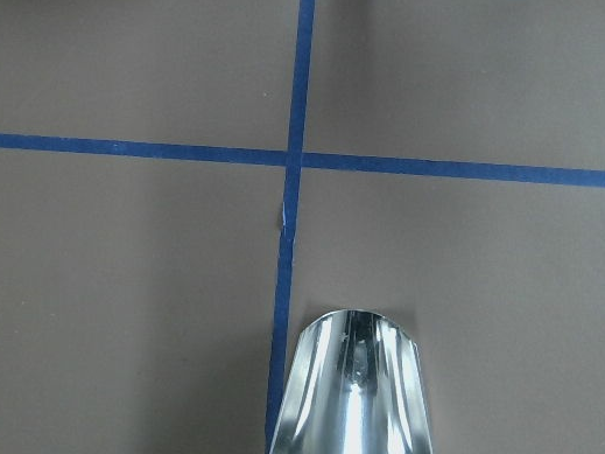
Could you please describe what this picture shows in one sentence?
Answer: The picture shows a plain grey surface marked with two crossing blue lines, with a shiny, curved metal piece reaching in from the bottom edge.
Report the depth value at the surface at (175, 375). [centimetres] Round it. Digits only.
Answer: 36
Say how far the surface at (208, 197) is from the surface at (175, 375). [centimetres] Round it. Digits only.
Answer: 12
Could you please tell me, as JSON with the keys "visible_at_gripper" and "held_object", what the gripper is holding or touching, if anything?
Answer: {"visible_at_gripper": "a shiny, curved metal piece at the bottom edge, which may be held by the gripper or be part of it", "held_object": "unclear"}
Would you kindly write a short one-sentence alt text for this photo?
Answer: A shiny metal piece extends over a grey surface crossed by blue lines.
